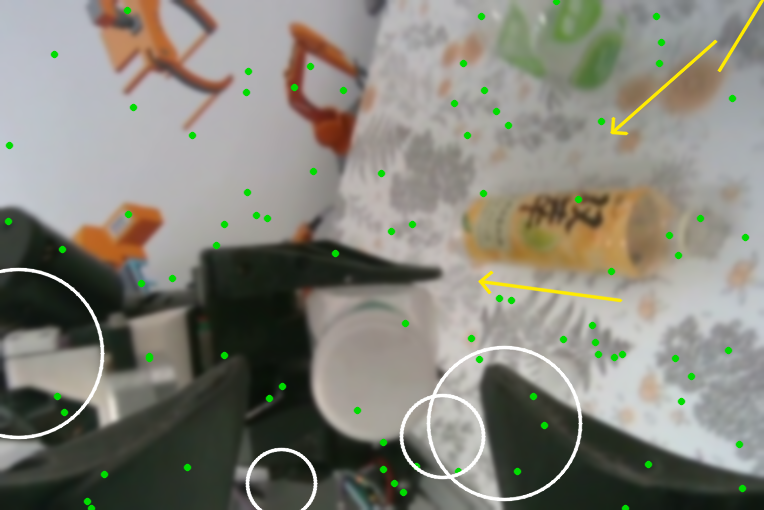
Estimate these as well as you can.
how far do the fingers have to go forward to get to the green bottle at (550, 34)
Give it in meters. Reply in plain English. About 0.292 meters, forward only.
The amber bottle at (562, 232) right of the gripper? yes
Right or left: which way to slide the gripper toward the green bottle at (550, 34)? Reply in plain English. For the green bottle at (550, 34), it's right.
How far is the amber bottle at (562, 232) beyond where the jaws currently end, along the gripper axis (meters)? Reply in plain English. 0.196 meters ahead.
